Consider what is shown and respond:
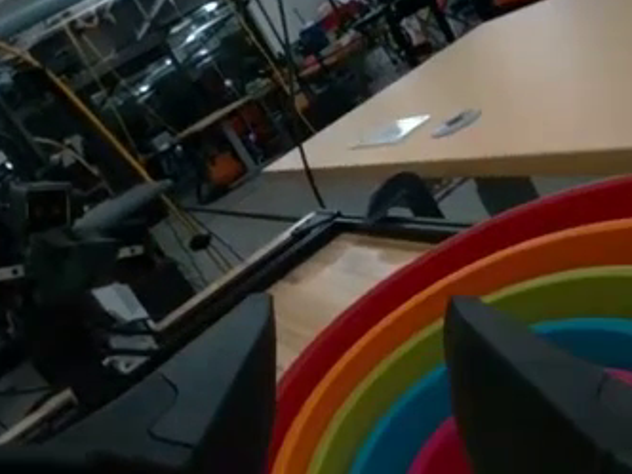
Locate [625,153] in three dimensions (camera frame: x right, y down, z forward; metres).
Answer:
(0.254, -0.069, 0.509)

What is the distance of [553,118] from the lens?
666 millimetres

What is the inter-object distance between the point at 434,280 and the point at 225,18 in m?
5.120

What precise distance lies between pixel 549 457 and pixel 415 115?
3.378 feet

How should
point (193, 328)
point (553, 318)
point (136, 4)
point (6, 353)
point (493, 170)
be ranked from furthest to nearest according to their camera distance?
point (136, 4)
point (6, 353)
point (193, 328)
point (493, 170)
point (553, 318)

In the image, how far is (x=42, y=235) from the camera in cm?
56.5

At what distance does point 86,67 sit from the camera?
4960mm

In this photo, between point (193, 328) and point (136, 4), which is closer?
point (193, 328)

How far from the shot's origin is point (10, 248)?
57.9cm

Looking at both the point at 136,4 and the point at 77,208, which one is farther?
the point at 136,4

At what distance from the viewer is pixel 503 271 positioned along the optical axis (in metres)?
0.321

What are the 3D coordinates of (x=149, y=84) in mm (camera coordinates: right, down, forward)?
(-1353, -1238, 4958)

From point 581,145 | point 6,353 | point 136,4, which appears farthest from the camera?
point 136,4

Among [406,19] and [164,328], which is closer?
[164,328]

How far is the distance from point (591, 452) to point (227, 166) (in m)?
5.071

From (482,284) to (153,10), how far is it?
5.293m

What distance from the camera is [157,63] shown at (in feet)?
16.393

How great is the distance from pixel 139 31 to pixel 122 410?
17.907 ft

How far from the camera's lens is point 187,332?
30.70 inches

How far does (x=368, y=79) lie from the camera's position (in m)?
4.379

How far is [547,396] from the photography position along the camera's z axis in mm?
73

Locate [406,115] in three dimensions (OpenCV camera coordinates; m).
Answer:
(0.162, -0.220, 1.114)

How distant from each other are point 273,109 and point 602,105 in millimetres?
4600
